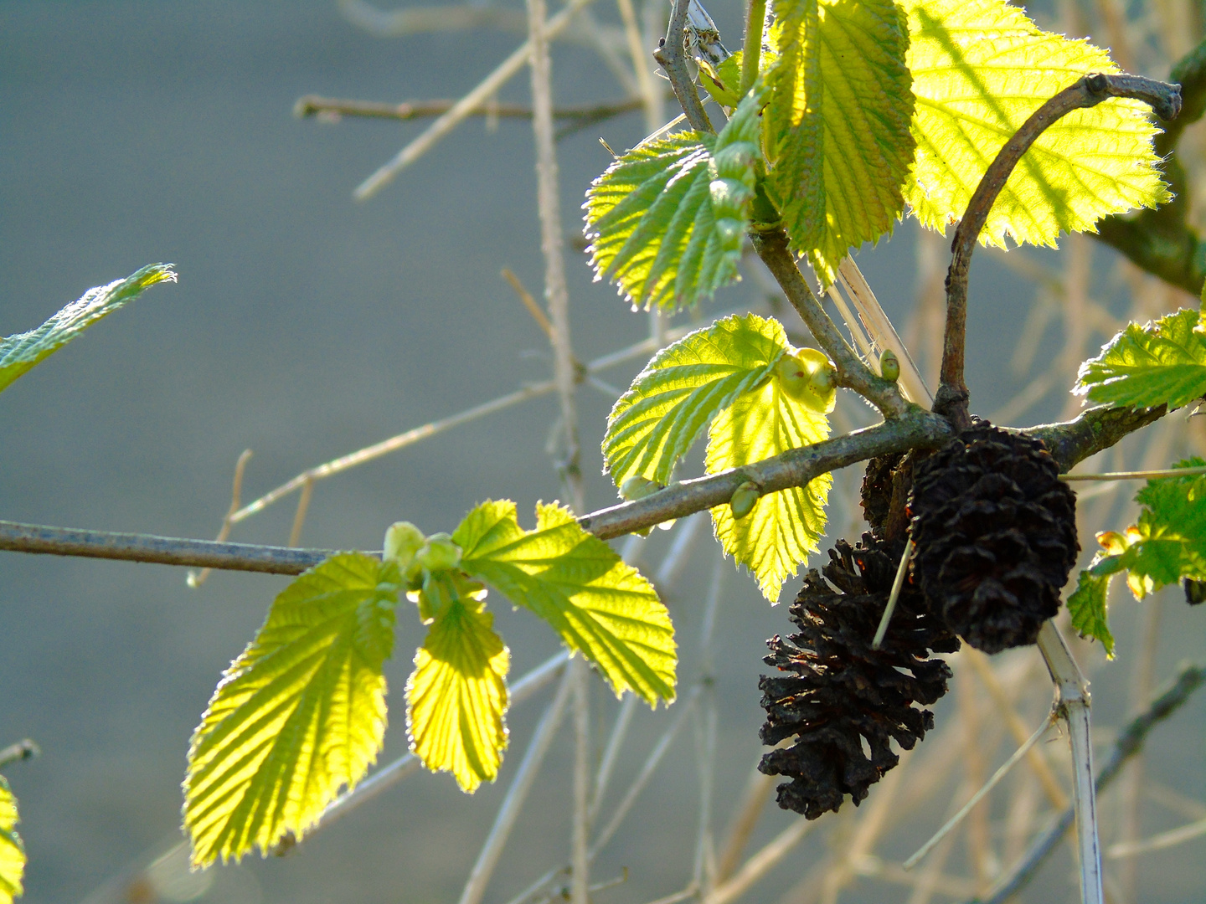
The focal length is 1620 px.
Question: I need the width of the dark alder cone located at (x=850, y=679). Answer in cm. Number only.
Answer: 1.2

Question: Give the true size of the green leaf located at (x=293, y=710) along its longest axis. Answer in cm. Number only.
Answer: 2.2

Question: length the cluster of cones located at (x=940, y=603) please
Answer in cm. Number only.
Answer: 2.9

Question: Please estimate the real-world length of the dark alder cone located at (x=850, y=679), taking its longest visible dimension. Answer in cm. Number only.
Answer: 1.9

